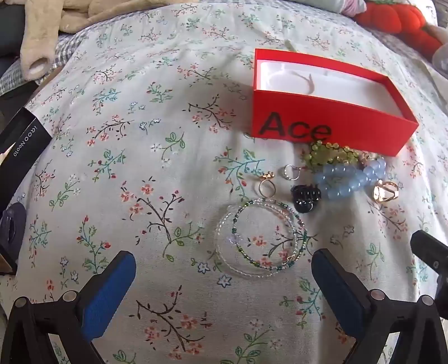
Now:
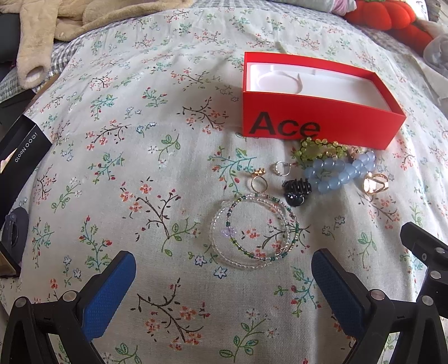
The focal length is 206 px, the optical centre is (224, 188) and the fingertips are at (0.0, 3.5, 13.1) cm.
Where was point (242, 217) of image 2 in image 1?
[249, 223]
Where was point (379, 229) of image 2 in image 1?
[387, 240]
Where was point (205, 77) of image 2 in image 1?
[212, 73]
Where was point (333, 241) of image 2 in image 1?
[342, 251]
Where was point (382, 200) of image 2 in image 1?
[391, 209]
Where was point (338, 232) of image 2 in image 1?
[346, 242]
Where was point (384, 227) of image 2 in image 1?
[392, 237]
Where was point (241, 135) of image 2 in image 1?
[249, 136]
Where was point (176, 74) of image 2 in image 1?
[182, 69]
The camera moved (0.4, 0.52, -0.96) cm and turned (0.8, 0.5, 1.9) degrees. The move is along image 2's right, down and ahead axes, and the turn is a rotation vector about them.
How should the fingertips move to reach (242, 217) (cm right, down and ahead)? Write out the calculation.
In image 1: (249, 223)
Lens distortion: small
Corrected for the turn = (249, 223) rotated by (-0.8, -0.5, -1.9) degrees = (248, 225)
Disparity in y = 225 − 217 = 8 px, too small to triangulate
Depth ≈ 17.0 cm
Right of the camera = (x − centre x) × depth ÷ focal length = (242 − 224) × 17.0 ÷ 206 = 1.5 cm
Down from the camera = (y − centre y) × depth ÷ focal length = (217 − 188) × 17.0 ÷ 206 = 2.4 cm
Offset = (right, down, depth) − fingertips = (1.5, 2.4, 17.0) − (0.0, 3.5, 13.1) = (1.5, -1.1, 3.9) cm
Between the fingers? no
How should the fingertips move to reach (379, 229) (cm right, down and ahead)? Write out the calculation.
In image 1: (387, 240)
Lens distortion: too large to triangulate
Depth ≈ 15.0 cm
Right of the camera ≈ 14.5 cm
Down from the camera ≈ 3.9 cm
Offset = (right, down, depth) − fingertips = (14.5, 3.9, 15.0) − (0.0, 3.5, 13.1) = (14.5, 0.4, 1.9) cm
Between the fingers? no
